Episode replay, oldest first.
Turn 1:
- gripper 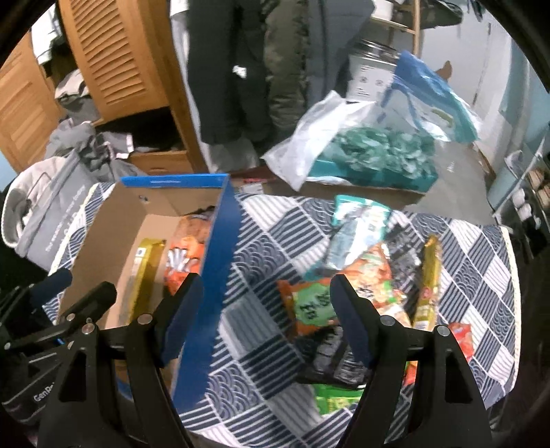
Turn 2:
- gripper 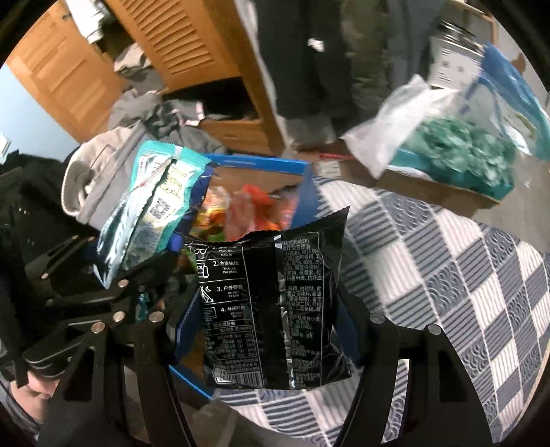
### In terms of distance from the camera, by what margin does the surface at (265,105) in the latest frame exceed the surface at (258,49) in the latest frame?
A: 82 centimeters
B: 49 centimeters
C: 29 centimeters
C: 29 centimeters

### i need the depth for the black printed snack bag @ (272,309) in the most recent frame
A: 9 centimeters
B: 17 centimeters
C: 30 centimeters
A: 9 centimeters

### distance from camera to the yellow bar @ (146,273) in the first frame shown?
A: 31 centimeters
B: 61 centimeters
A: 31 centimeters

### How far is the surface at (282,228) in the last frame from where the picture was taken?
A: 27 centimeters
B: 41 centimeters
A: 27 centimeters

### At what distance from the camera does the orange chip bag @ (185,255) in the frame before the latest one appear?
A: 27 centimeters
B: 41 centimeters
A: 27 centimeters

